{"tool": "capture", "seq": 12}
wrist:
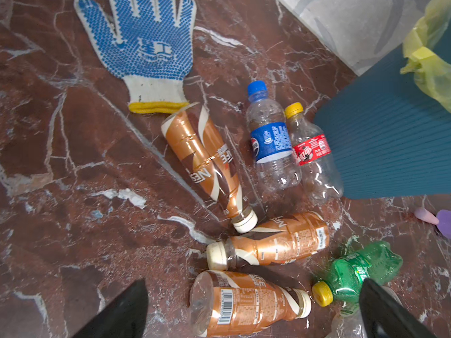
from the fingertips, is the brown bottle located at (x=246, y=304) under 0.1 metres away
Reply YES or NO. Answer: NO
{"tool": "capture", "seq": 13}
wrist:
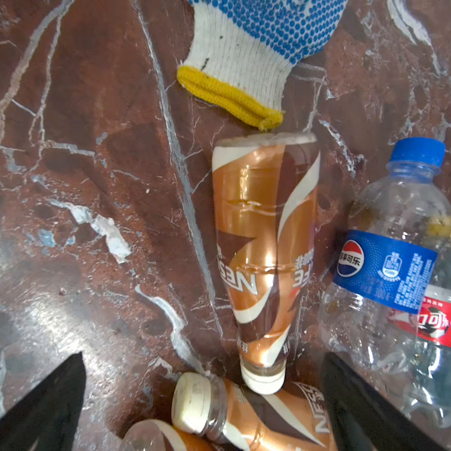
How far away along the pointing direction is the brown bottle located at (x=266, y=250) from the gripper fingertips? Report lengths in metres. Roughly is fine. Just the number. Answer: 0.05
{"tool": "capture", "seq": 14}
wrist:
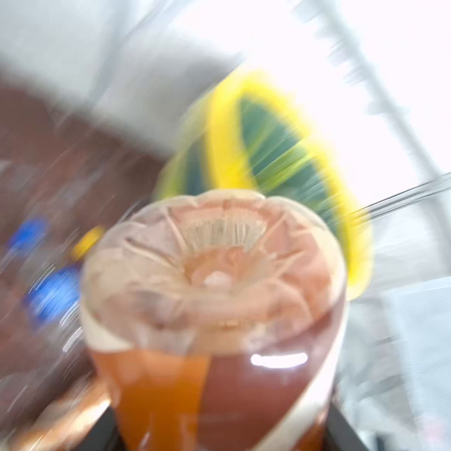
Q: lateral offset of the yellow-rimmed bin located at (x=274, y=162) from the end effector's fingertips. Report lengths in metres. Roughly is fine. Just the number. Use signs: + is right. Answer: 0.09
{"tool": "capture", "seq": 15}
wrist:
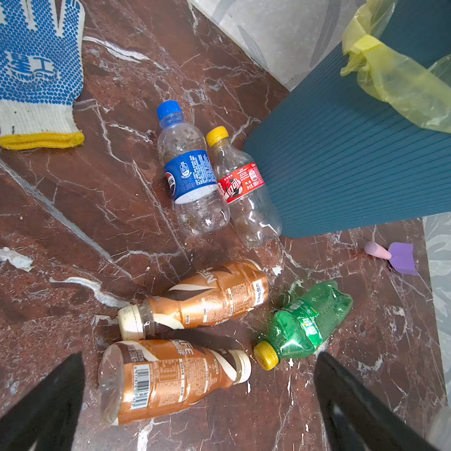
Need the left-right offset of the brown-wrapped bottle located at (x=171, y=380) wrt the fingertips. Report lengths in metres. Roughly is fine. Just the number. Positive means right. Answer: -0.02
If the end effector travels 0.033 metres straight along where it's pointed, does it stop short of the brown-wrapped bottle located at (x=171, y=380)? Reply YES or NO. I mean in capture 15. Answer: YES
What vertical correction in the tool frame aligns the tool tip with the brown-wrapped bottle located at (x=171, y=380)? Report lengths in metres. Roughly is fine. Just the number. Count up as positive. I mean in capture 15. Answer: -0.12
